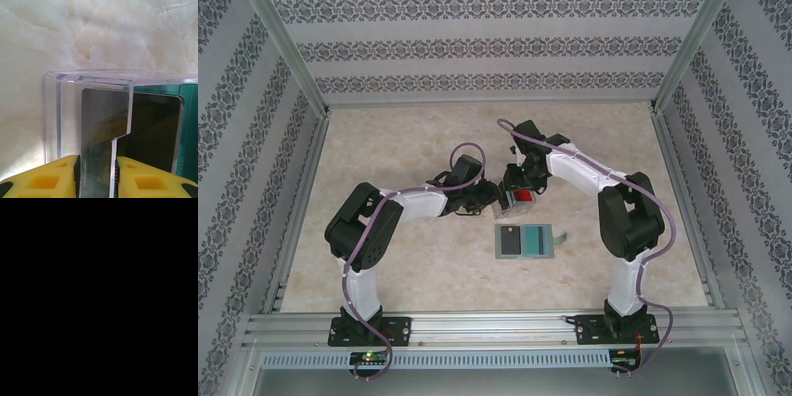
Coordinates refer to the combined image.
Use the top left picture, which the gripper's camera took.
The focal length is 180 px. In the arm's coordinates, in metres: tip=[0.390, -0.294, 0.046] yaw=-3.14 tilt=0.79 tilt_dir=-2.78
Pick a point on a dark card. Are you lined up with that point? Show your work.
Dark card: at (152, 130)
Where the gripper would land, going straight down: (97, 164)
Offset right in the image ≈ 0.022 m
Offset up in the image ≈ 0.018 m
Image right, in the arm's axes = (cos(yaw), sin(yaw)) = (cos(-3.14), sin(-3.14)) = (-1.000, -0.002)
Image up, in the arm's axes = (-sin(yaw), cos(yaw)) = (0.002, -1.000)
Move = offset right · image right + offset up · image up = 0.022 · (-1.000, -0.002) + 0.018 · (0.002, -1.000) = (-0.022, -0.018) m
New position = tip + move = (0.390, -0.294) + (-0.022, -0.018) = (0.368, -0.312) m
Length of the move = √((-0.022)² + (-0.018)²) = 0.028 m
Lined up (within 0.02 m)? 0.028 ≥ 0.02, so no
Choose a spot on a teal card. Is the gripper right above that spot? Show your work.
Teal card: at (196, 125)
Where the gripper would land, going straight down: (97, 164)
Offset right in the image ≈ 0.057 m
Offset up in the image ≈ 0.015 m
Image right, in the arm's axes = (cos(yaw), sin(yaw)) = (cos(-3.14), sin(-3.14)) = (-1.000, -0.002)
Image up, in the arm's axes = (-sin(yaw), cos(yaw)) = (0.002, -1.000)
Move = offset right · image right + offset up · image up = 0.057 · (-1.000, -0.002) + 0.015 · (0.002, -1.000) = (-0.057, -0.015) m
New position = tip + move = (0.390, -0.294) + (-0.057, -0.015) = (0.333, -0.309) m
Length of the move = √((-0.057)² + (-0.015)²) = 0.059 m
Lined up (within 0.02 m)? 0.059 ≥ 0.02, so no
